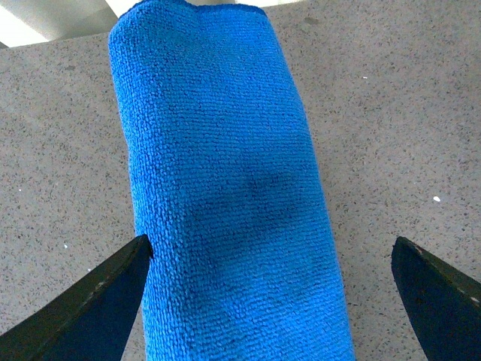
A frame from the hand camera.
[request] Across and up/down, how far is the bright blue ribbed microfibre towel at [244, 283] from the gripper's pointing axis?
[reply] 0.7 cm to the left, 3.3 cm down
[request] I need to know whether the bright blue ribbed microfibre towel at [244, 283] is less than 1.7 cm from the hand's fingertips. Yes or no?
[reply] no
